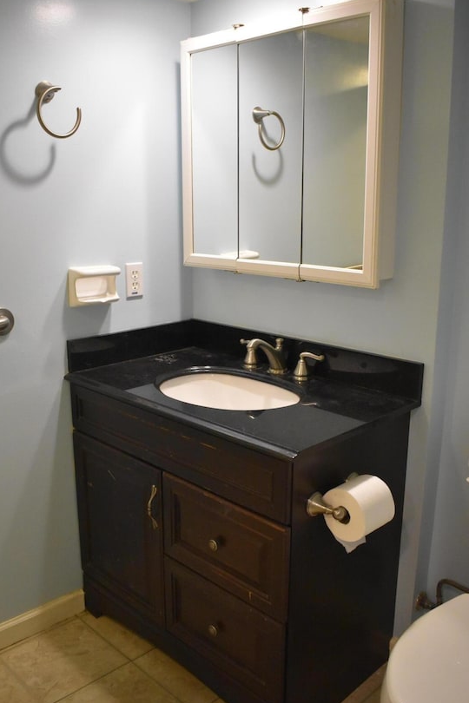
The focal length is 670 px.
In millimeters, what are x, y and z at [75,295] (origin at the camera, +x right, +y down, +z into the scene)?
(-499, -176, 2106)

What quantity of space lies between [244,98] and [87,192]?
1.87 feet

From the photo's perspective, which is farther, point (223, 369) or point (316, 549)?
point (223, 369)

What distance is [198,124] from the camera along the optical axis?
87.2 inches

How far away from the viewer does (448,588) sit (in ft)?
6.69

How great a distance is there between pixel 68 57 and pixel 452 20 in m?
1.08

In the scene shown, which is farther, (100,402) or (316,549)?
(100,402)

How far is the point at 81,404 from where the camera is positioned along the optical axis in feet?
7.06

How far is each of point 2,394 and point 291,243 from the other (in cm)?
98

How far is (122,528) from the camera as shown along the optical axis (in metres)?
2.09

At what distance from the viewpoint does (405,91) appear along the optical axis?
1769 millimetres

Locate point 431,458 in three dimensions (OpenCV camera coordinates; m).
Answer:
(0.56, 0.31, 1.93)

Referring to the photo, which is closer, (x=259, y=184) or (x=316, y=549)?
(x=316, y=549)

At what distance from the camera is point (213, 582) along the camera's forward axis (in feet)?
5.93

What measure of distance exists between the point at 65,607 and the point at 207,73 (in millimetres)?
1842

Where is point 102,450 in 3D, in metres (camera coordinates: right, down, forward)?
(-0.41, 0.31, 2.10)

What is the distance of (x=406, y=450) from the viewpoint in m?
1.92

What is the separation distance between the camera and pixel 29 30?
74.4 inches

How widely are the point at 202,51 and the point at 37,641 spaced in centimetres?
198

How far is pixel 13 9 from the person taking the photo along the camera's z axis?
185cm

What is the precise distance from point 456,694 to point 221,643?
26.3 inches
